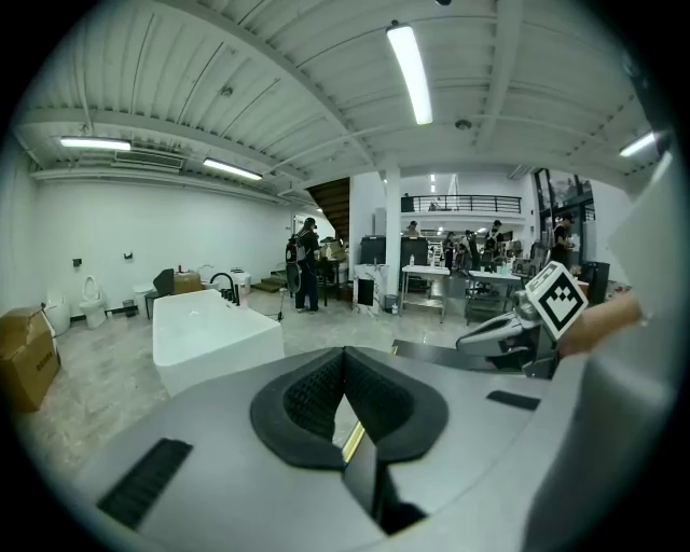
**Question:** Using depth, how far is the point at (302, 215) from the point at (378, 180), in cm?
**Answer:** Around 280.4 cm

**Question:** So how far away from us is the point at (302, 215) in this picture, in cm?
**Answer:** Around 547.0 cm

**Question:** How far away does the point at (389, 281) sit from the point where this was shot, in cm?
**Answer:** Around 282.9 cm

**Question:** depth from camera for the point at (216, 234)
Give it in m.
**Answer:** Around 3.250 m

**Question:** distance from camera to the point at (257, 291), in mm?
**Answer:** Around 3897 mm

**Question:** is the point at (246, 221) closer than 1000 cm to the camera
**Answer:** Yes

